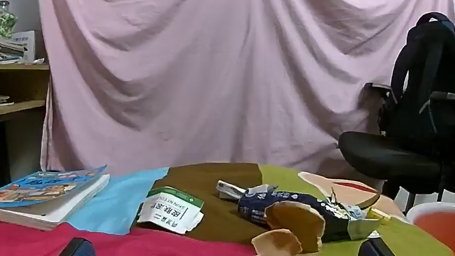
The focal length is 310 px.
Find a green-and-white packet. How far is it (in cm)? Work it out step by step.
Pixel: (168, 213)
Opposite edges: (143, 203), (202, 217)
Size in pixels = √((202 − 143)² + (217 − 203)²) = 61 px
Actual size ≈ 6.4 cm
Depth = focal length × actual size / size in pixels = 310 × 6.4 / 61 = 32.5 cm
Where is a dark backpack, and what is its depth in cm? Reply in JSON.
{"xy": [437, 59], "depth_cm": 73.5}
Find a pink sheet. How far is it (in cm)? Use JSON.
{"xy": [236, 38], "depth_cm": 116.4}
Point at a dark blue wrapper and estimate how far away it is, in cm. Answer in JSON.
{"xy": [255, 205], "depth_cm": 33.0}
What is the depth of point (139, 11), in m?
1.079
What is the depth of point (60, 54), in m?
1.034
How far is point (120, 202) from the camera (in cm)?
36.3
